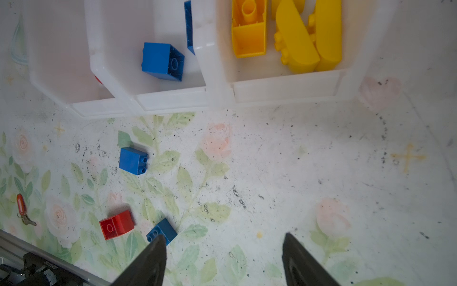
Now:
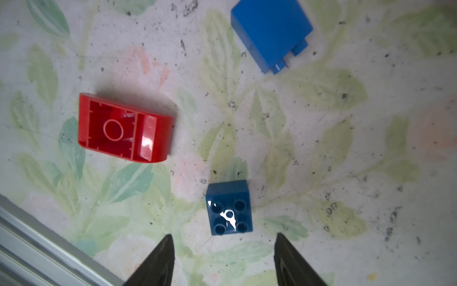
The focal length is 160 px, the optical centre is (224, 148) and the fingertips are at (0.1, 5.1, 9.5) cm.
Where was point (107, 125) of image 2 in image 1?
[108, 227]
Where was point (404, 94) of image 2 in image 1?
[191, 141]
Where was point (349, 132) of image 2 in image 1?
[185, 170]
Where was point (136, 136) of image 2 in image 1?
[115, 225]
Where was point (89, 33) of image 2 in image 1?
[98, 197]
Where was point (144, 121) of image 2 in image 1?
[116, 218]
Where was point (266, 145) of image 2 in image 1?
[162, 197]
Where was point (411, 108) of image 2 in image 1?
[197, 143]
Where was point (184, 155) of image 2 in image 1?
[140, 222]
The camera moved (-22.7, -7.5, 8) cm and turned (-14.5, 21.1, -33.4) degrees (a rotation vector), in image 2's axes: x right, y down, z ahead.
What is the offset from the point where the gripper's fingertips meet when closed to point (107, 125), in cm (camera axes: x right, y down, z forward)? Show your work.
In image 1: (108, 227)
Lens distortion: small
Without the rotation = (108, 227) rotated by (14.5, -21.1, 33.4) degrees = (-40, 79)
Shift in x = -40 - 107 = -147 px
Pixels from centre = -40 - 224 = -264 px
Depth = (focal length * move right - pixels from centre * move ahead) / shift = (160 * (-22.7) - (-264) * 8) / (-147) = (-3632 - (-2112)) / (-147) = -1520 / (-147) = 10.3 cm
Right of the camera = (x - centre x) * depth / focal length = (107 - 224) * 10.3 / 160 = -7.5 cm
Down from the camera = (y - centre y) * depth / focal length = (125 - 148) * 10.3 / 160 = -1.5 cm
From the fingertips = (right, down, depth) - fingertips = (-7.5, -1.5, 10.3) - (0.1, 5.1, 9.5) = (-7.6, -6.6, 0.8) cm
Would the fingertips close on that exact spot? no
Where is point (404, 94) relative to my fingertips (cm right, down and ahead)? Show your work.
In image 1: (191, 141)
Lens distortion: small
Without the rotation = (191, 141) rotated by (14.5, -21.1, 33.4) degrees = (146, 56)
Shift in x = 146 - 404 = -258 px
Pixels from centre = 146 - 224 = -78 px
Depth = (focal length * move right - pixels from centre * move ahead) / shift = (160 * (-22.7) - (-78) * 8) / (-258) = (-3632 - (-624)) / (-258) = -3008 / (-258) = 11.7 cm
Right of the camera ≈ 13.2 cm
Down from the camera ≈ -3.7 cm
From the fingertips = (right, down, depth) - fingertips = (13.2, -3.7, 11.7) - (0.1, 5.1, 9.5) = (13.1, -8.8, 2.2) cm
Would the fingertips close on that exact spot? no
